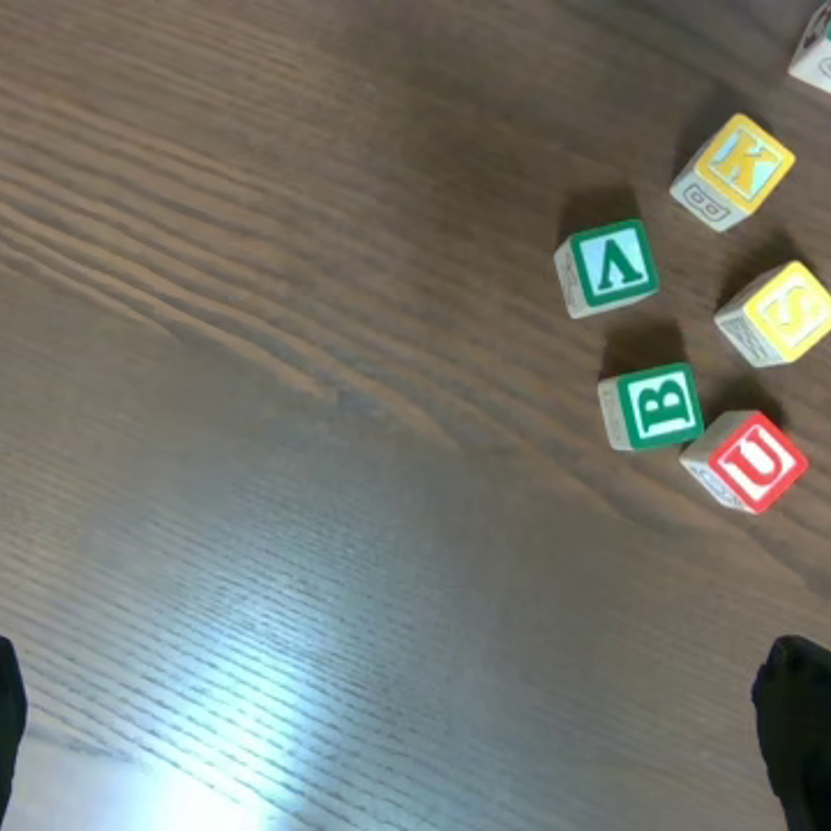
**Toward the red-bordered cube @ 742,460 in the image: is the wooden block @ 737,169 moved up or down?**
down

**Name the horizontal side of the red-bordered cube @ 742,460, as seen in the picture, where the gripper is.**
left

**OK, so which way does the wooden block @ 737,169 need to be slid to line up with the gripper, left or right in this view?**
left

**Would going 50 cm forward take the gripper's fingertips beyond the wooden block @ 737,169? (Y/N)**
Y

